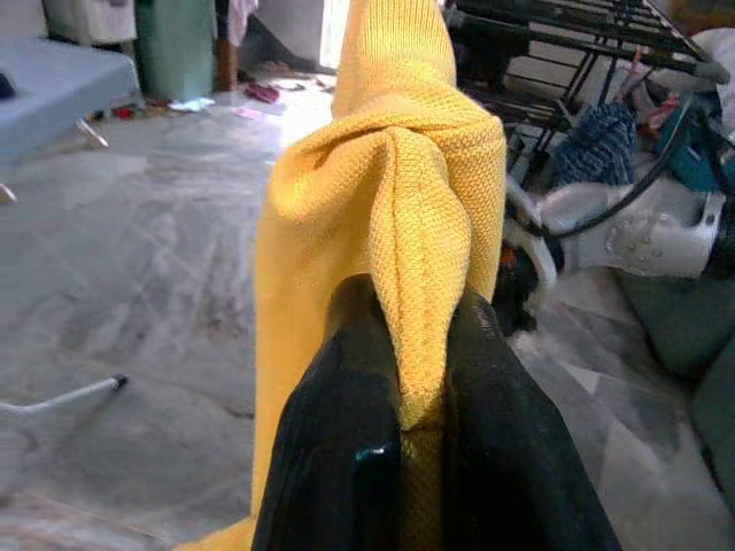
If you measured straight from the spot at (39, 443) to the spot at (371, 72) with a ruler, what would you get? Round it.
Somewhere around 44 inches.
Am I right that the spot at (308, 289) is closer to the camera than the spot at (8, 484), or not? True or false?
true
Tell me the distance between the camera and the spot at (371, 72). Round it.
Approximately 4 inches.
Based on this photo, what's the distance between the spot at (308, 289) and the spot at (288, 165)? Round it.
Just about 1 inch.
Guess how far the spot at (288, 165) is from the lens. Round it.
4 inches or so.
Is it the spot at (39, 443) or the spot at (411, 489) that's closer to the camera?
Going with the spot at (411, 489).
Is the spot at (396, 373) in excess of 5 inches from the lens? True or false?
false
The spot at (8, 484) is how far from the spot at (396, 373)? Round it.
I'd say 44 inches.
